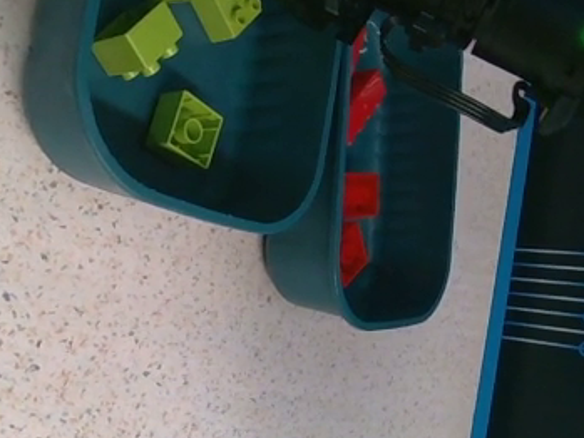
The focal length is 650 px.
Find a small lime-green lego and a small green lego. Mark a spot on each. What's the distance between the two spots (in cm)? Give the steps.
Small lime-green lego: at (186, 127), depth ≈ 35.4 cm
Small green lego: at (231, 7), depth ≈ 36.8 cm
Offset in the image plane ≈ 7.5 cm
Depth offset = 36.8 - 35.4 = 1.4 cm
Straight-line distance = √(offset in the image plane² + depth offset²) = √(7.5² + 1.4²) = 7.6 cm
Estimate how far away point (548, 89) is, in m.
0.251
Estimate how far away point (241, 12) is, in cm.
36.8
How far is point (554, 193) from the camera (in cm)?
80.0
